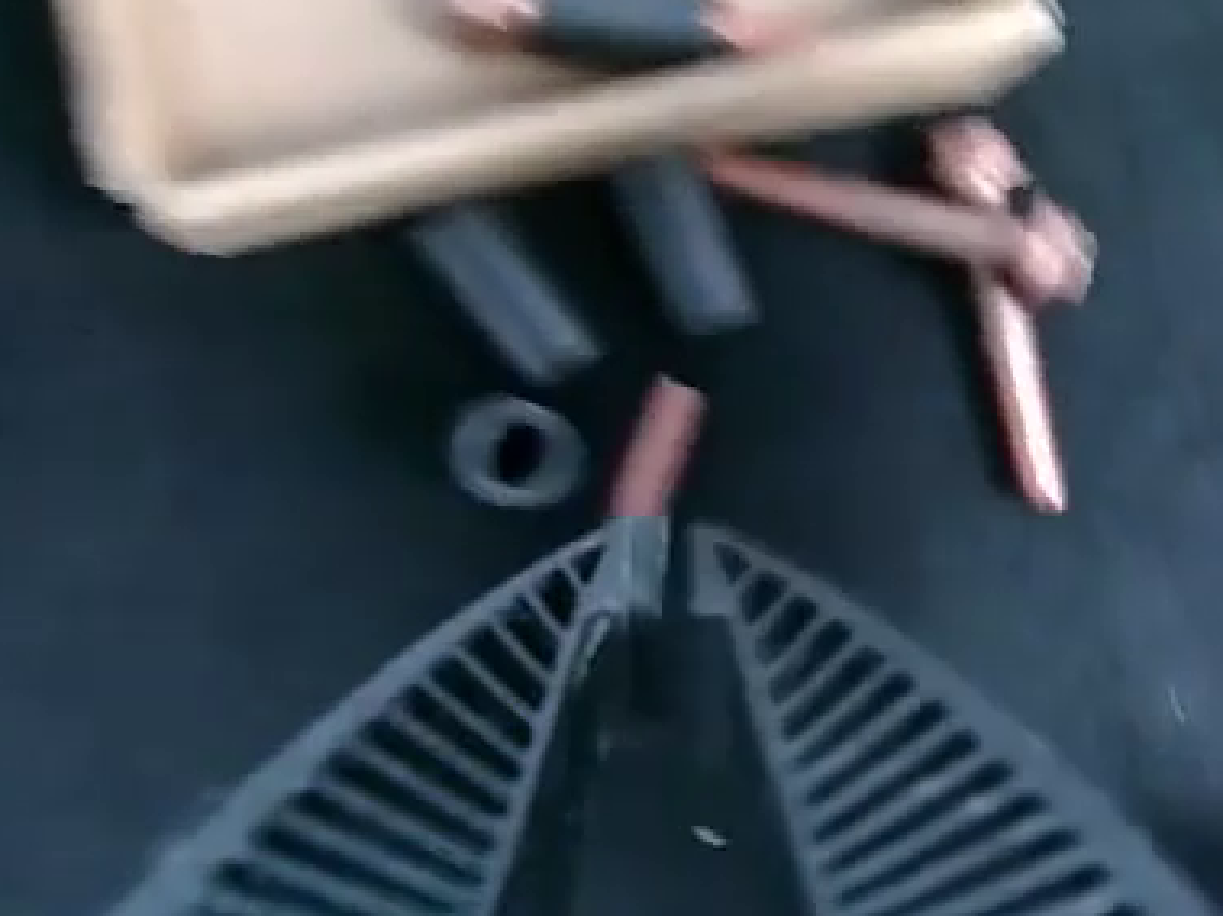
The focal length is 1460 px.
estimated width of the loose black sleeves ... 0.6 inches
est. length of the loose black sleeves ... 1.4 inches
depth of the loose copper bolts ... 11.2 inches
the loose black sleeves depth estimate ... 10.3 inches
